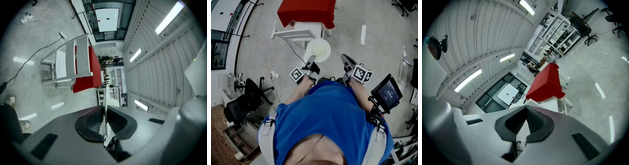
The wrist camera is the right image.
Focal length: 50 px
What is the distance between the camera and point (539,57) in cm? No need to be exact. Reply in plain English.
The camera sees point (539,57) at a depth of 341cm.
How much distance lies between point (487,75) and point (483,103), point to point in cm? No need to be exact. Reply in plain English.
A string stretched from point (487,75) to point (483,103) would measure 142cm.
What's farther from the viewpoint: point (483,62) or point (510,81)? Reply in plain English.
Ranking point (483,62) and point (510,81) by depth, the farther comes out as point (510,81).
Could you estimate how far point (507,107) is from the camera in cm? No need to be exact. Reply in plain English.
Along the camera's viewing axis, point (507,107) is 229cm out.
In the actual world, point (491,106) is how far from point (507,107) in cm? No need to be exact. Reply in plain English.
Taking depth into account, point (491,106) and point (507,107) are 81cm apart.
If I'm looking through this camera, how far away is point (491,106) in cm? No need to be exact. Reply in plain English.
Looking through the camera, point (491,106) is about 202cm away.
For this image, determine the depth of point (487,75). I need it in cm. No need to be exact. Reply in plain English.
From where the picture was taken, point (487,75) is about 197cm away.
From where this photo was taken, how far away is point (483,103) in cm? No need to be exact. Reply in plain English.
The camera's distance to point (483,103) comes out to 193cm.
